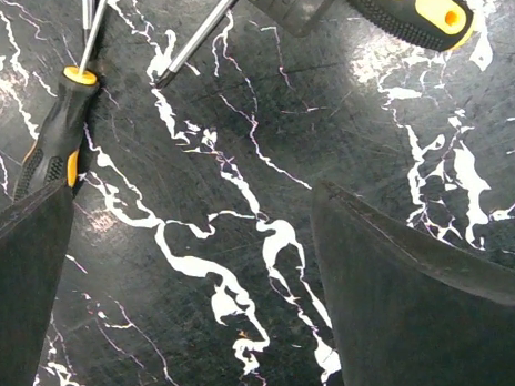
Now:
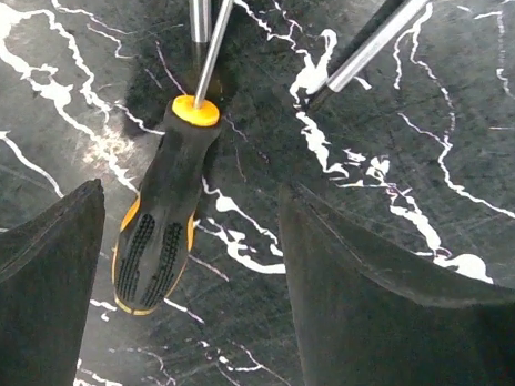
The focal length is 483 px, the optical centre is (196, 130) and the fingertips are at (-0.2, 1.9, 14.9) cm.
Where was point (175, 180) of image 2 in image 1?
[60, 123]
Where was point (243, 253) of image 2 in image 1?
[117, 206]
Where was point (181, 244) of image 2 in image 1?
[61, 174]
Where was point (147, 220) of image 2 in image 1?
[38, 151]
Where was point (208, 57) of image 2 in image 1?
[89, 37]
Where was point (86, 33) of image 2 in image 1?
[18, 20]
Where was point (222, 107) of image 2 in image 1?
[102, 79]
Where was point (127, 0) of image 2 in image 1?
out of view
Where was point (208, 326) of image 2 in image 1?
[90, 277]
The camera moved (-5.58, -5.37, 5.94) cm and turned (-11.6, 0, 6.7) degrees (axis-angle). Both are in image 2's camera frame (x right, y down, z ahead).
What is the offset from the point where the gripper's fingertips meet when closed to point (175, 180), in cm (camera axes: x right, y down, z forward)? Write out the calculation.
Match in image 1: (60, 123)
Lens distortion: small
Corrected for the turn = (60, 123) rotated by (11.6, 0, -6.7) degrees = (52, 40)
Disparity in y = 40 − 180 = -140 px
Pixels from centre = 40 − 130 = -90 px
Depth = (focal length × move down − pixels from centre × move ahead) / disparity = (483 × (-5.37) − (-90) × 5.94) / (-140) = (-2593.71 − (-534.6)) / (-140) = -2059.11 / (-140) = 14.7 cm
Right of the camera = (x − centre x) × depth / focal length = (175 − 196) × 14.7 / 483 = -0.6 cm
Down from the camera = (y − centre y) × depth / focal length = (180 − 130) × 14.7 / 483 = 1.5 cm
Offset = (right, down, depth) − fingertips = (-0.6, 1.5, 14.7) − (-0.2, 1.9, 14.9) = (-0.4, -0.4, -0.2) cm
Between the fingers? yes
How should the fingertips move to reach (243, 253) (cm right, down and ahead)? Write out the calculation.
Match in image 1: (117, 206)
Lens distortion: small
Corrected for the turn = (117, 206) rotated by (11.6, 0, -6.7) degrees = (122, 116)
Disparity in y = 116 − 253 = -137 px
Pixels from centre = 116 − 130 = -14 px
Depth = (focal length × move down − pixels from centre × move ahead) / disparity = (483 × (-5.37) − (-14) × 5.94) / (-137) = (-2593.71 − (-83.16)) / (-137) = -2510.55 / (-137) = 18.3 cm
Right of the camera = (x − centre x) × depth / focal length = (243 − 196) × 18.3 / 483 = 1.8 cm
Down from the camera = (y − centre y) × depth / focal length = (253 − 130) × 18.3 / 483 = 4.7 cm
Offset = (right, down, depth) − fingertips = (1.8, 4.7, 18.3) − (-0.2, 1.9, 14.9) = (2.0, 2.8, 3.4) cm
Between the fingers? no
